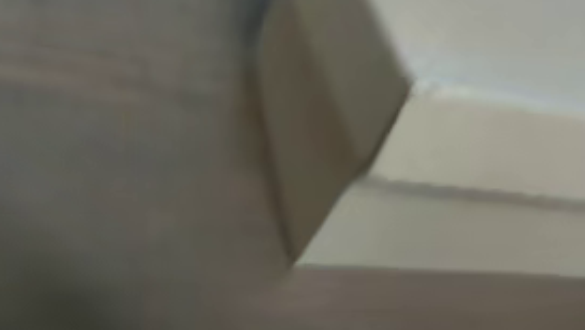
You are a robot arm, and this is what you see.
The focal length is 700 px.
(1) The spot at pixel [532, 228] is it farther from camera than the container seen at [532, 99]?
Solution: yes
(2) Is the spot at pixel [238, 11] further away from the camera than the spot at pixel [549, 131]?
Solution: yes
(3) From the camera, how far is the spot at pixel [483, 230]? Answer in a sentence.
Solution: That's 299 millimetres.
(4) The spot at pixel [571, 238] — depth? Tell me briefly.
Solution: 321 millimetres from the camera.
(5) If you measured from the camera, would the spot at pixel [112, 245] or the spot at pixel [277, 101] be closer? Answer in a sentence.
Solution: That would be the spot at pixel [112, 245].
